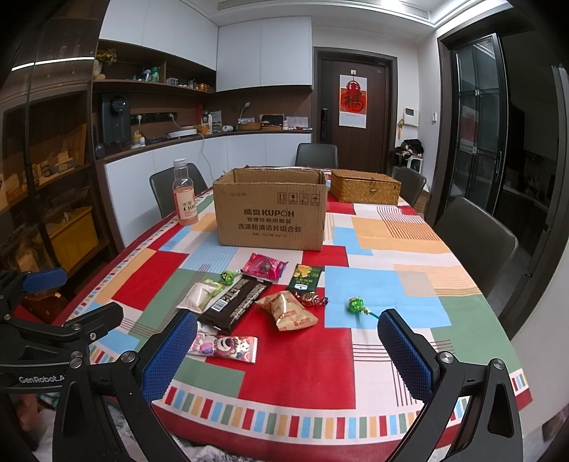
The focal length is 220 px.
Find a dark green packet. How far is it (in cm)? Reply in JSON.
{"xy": [305, 278], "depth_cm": 37.7}
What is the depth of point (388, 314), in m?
0.097
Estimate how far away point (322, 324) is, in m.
0.301
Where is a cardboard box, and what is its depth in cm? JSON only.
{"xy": [263, 207], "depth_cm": 43.0}
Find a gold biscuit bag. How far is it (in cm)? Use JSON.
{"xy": [289, 313], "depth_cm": 28.0}
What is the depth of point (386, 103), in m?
2.036
